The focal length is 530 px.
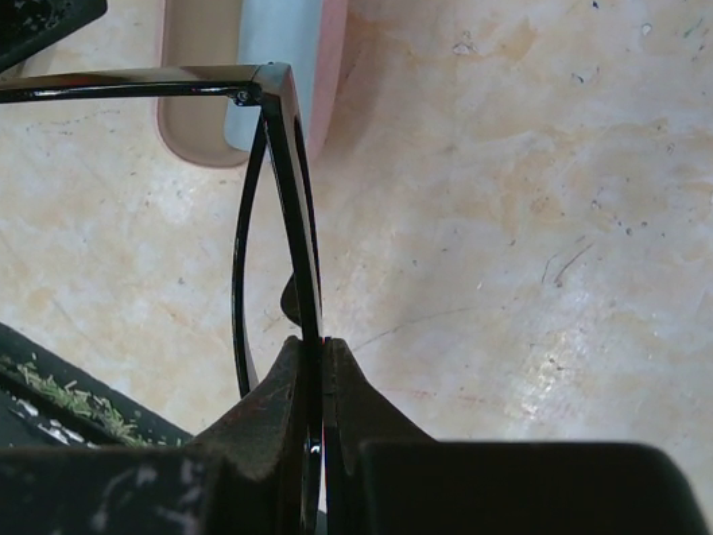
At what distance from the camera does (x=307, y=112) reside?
242 millimetres

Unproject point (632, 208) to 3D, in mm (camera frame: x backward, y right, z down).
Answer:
(-260, 134, -29)

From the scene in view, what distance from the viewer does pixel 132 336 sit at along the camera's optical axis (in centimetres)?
32.2

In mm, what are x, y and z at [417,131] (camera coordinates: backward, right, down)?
(-276, 31, -70)

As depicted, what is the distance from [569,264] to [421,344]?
0.281 feet

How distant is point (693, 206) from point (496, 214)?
90mm

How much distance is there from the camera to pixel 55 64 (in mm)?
314

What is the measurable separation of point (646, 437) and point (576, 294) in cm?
8.0

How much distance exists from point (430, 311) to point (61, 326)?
236 mm

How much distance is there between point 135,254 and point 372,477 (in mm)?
313

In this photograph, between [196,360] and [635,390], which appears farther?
[196,360]

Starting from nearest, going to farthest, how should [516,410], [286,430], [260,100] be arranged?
[286,430]
[260,100]
[516,410]

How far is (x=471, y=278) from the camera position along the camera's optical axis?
27.8 cm

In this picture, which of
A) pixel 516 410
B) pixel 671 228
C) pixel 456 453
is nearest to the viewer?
pixel 456 453

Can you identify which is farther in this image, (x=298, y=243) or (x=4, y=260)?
(x=4, y=260)

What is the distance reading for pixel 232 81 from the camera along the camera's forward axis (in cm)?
10.7

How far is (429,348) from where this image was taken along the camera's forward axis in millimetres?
286

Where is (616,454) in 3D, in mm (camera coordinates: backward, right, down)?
(-35, 17, 12)

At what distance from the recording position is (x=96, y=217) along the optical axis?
319mm

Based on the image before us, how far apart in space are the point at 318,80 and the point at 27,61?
0.210 metres

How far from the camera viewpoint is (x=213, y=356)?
0.312m

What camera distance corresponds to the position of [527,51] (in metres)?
0.262

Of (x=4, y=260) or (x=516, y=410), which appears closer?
(x=516, y=410)
